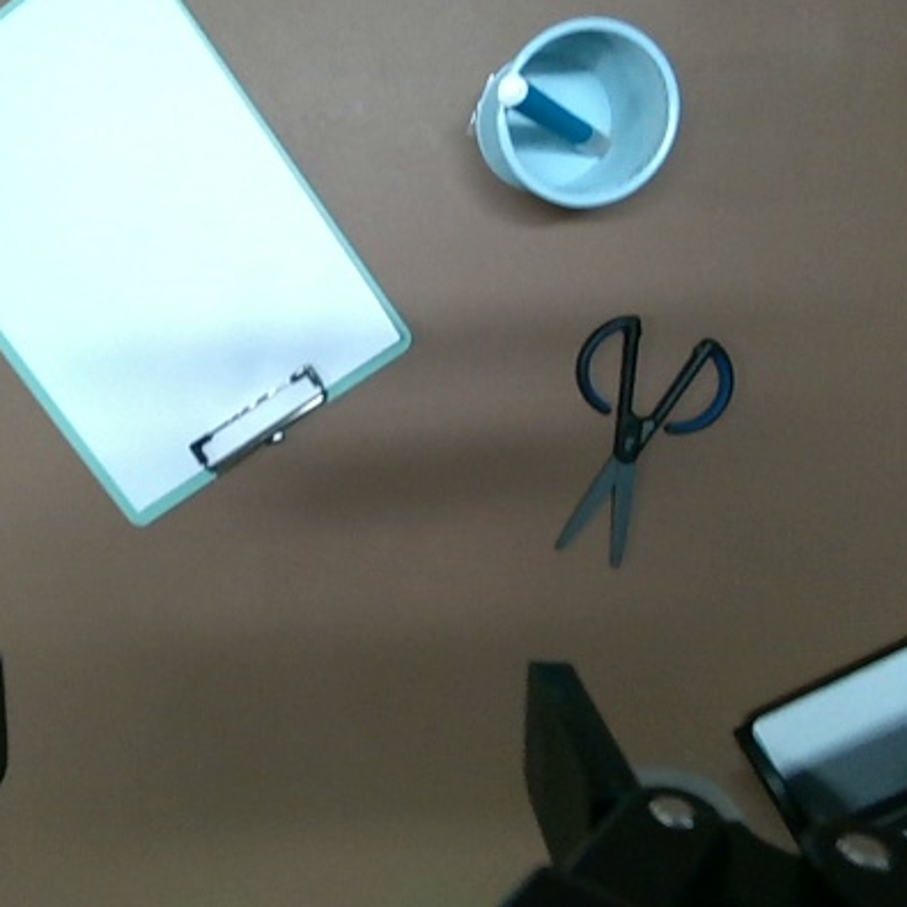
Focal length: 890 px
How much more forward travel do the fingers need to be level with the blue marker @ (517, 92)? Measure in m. Approximately 0.273 m
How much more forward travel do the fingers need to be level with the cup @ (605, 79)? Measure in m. Approximately 0.367 m
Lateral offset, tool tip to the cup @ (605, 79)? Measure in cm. Right: 17.2 cm
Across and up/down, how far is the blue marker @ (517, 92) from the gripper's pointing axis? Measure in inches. Right: 4.0 in, up: 6.1 in
